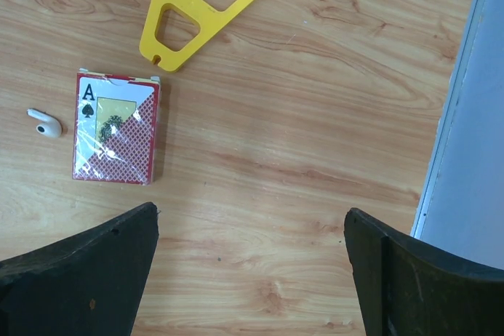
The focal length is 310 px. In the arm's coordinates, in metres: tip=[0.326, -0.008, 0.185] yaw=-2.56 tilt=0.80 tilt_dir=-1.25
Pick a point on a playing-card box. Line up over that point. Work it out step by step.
Playing-card box: pixel (117, 105)
Where the gripper would land: (215, 172)
Gap right in the picture ≈ -0.085 m
Gap up in the picture ≈ 0.062 m
Picture right, in the arm's axes = (cos(yaw), sin(yaw)) = (cos(-2.56), sin(-2.56)) = (-0.836, -0.549)
Picture up, in the arm's axes = (-sin(yaw), cos(yaw)) = (0.549, -0.836)
Move = gap right × picture right + gap up × picture up = -0.085 × (-0.836, -0.549) + 0.062 × (0.549, -0.836) = (0.105, -0.005) m
New position = tip + move = (0.326, -0.008) + (0.105, -0.005) = (0.431, -0.013) m
Length of the move = √(0.105² + (-0.005)²) = 0.105 m
Lined up already (within 0.02 m)? 0.105 ≥ 0.02, so no
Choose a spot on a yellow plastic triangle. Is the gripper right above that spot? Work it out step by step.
Yellow plastic triangle: pixel (209, 18)
Where the gripper would land: (215, 172)
Gap right in the picture ≈ -0.005 m
Gap up in the picture ≈ 0.140 m
Picture right, in the arm's axes = (cos(yaw), sin(yaw)) = (cos(-2.56), sin(-2.56)) = (-0.836, -0.549)
Picture up, in the arm's axes = (-sin(yaw), cos(yaw)) = (0.549, -0.836)
Move = gap right × picture right + gap up × picture up = -0.005 × (-0.836, -0.549) + 0.140 × (0.549, -0.836) = (0.081, -0.114) m
New position = tip + move = (0.326, -0.008) + (0.081, -0.114) = (0.407, -0.122) m
Length of the move = √(0.081² + (-0.114)²) = 0.140 m
Lined up (within 0.02 m)? 0.140 ≥ 0.02, so no
